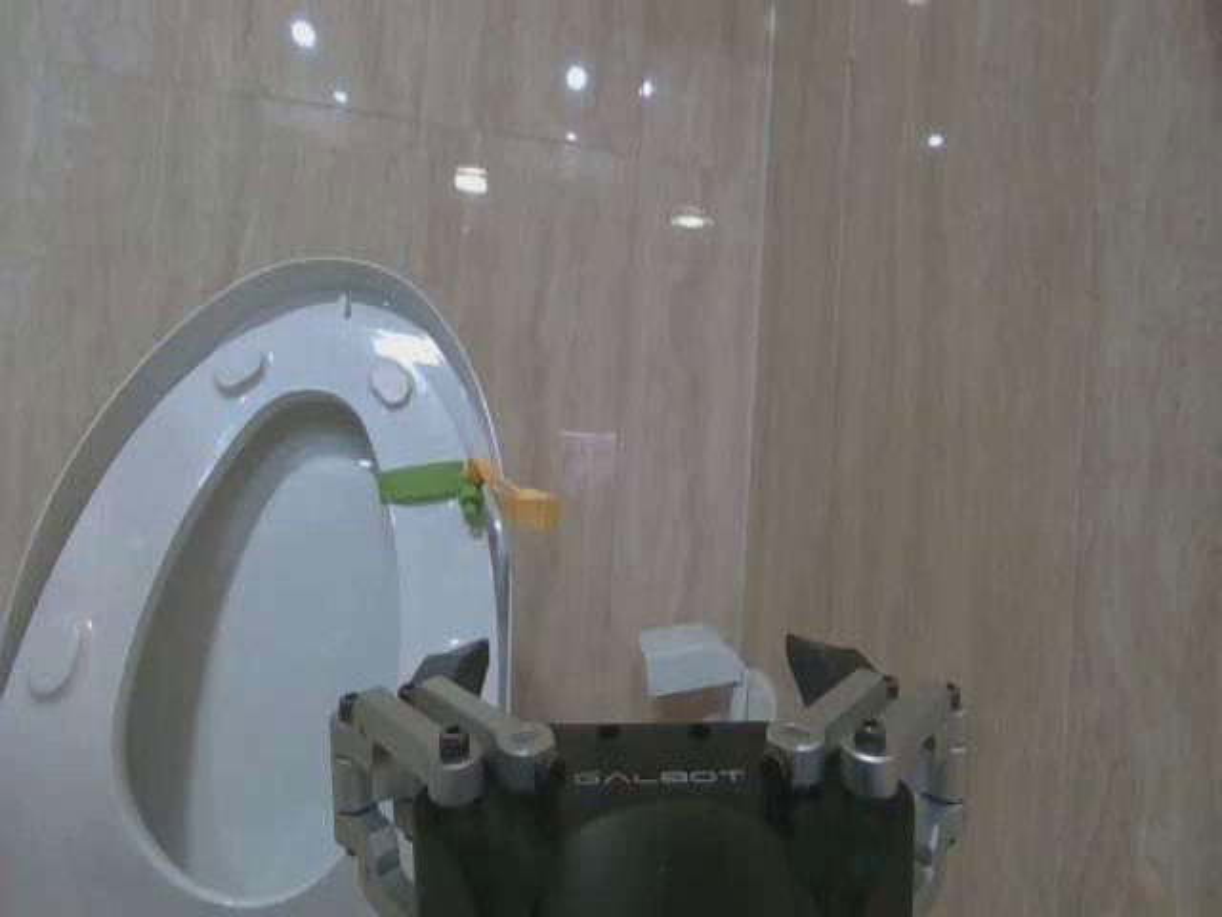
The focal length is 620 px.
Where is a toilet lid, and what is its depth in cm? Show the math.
Location: (319, 371)
Opposite edges: (14, 588), (508, 588)
Span in the image = 508 - 14 = 494 px
Physical span: about 39.7 cm
Depth = focal length * physical span / span in the image = 620 * 39.7 / 494 = 49.8 cm
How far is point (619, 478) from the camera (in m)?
0.812
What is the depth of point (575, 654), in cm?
78.9
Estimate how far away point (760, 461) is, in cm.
82.1
